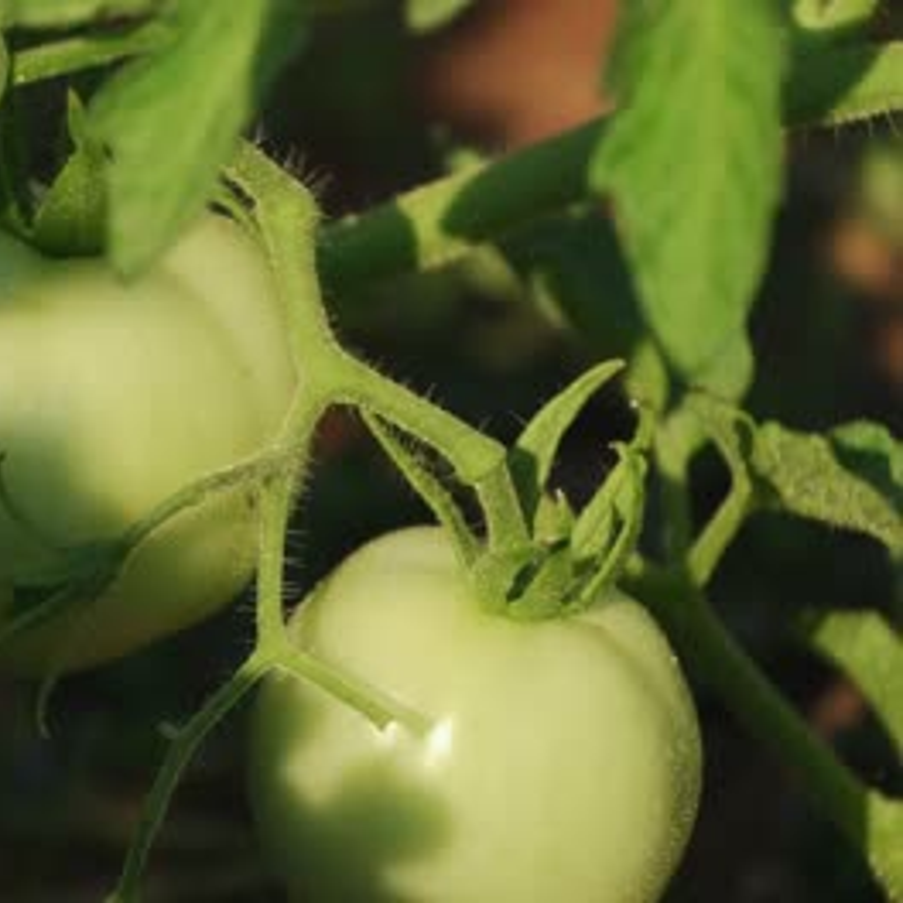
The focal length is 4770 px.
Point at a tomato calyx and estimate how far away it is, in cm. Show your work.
Location: (555, 525)
Edges: (511, 617), (620, 364)
Size in the image = √((620 − 511)² + (617 − 364)²) = 275 px
Real size ≈ 3.2 cm
Distance = focal length × real size ÷ size in the image = 4770 × 3.2 ÷ 275 = 55.5 cm
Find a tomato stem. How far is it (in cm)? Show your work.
Location: (761, 706)
Edges: (644, 572), (897, 891)
Size in the image = √((897 − 644)² + (891 − 572)²) = 407 px
Real size ≈ 5.5 cm
Distance = focal length × real size ÷ size in the image = 4770 × 5.5 ÷ 407 = 64.5 cm
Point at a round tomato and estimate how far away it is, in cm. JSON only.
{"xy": [42, 439], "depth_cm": 55.2}
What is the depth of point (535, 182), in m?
0.624
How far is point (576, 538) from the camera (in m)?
0.548
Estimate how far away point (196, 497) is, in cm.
54.1
